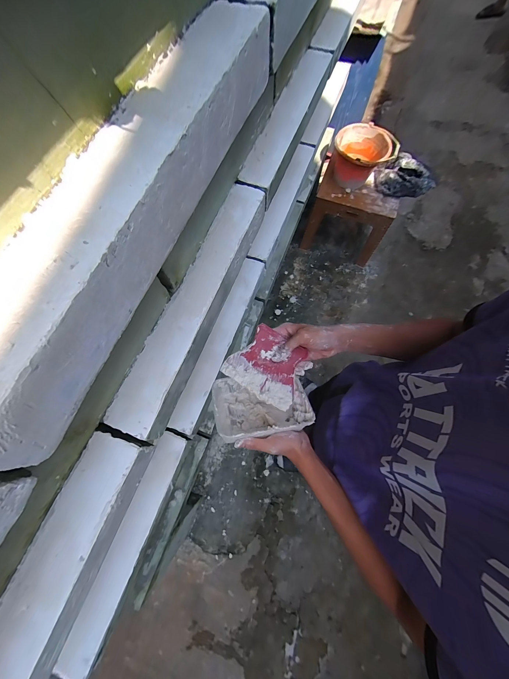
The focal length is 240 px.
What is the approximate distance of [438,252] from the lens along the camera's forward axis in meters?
1.688

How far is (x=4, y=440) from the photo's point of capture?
0.587ft

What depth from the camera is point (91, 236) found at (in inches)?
8.43

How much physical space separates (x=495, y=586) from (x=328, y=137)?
1.818 metres

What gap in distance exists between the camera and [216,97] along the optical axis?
0.278m

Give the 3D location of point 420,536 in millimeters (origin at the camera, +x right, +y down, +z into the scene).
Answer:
(183, 218, 270)

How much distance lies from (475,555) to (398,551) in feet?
0.344

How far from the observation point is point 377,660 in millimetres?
1047

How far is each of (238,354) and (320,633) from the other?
155.9 centimetres

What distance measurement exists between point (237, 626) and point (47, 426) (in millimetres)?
1602

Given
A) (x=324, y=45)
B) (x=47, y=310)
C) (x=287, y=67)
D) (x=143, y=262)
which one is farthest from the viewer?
(x=324, y=45)

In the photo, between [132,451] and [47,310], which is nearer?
[47,310]

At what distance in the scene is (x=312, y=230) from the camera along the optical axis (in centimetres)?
160.7

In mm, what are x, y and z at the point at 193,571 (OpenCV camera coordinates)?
(-307, 1170, 1234)

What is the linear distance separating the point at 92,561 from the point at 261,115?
3.234ft

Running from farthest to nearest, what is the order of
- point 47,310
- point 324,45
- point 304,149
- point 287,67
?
1. point 304,149
2. point 324,45
3. point 287,67
4. point 47,310

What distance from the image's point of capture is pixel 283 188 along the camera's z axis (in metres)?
0.957

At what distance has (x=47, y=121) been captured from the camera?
0.692ft

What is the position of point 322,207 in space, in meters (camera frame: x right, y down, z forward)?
(0.396, -0.765, 1.420)

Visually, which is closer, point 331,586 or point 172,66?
point 172,66

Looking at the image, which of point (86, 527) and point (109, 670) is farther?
point (109, 670)

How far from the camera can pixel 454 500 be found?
23.8cm

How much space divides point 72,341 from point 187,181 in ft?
0.704
